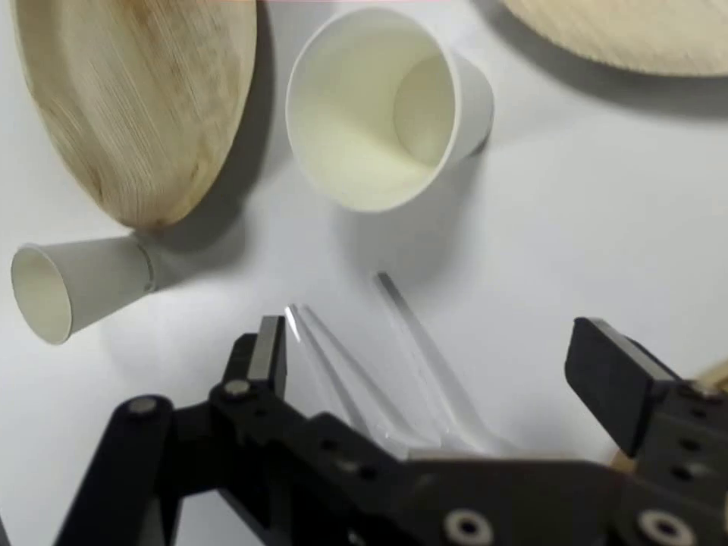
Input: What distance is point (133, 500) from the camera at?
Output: About 7.8 cm
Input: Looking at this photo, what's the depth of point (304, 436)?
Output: About 9.1 cm
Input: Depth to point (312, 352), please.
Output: About 36.9 cm
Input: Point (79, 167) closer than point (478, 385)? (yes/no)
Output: No
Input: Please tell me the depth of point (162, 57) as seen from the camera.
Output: About 36.3 cm
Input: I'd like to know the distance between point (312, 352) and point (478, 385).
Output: About 11.8 cm
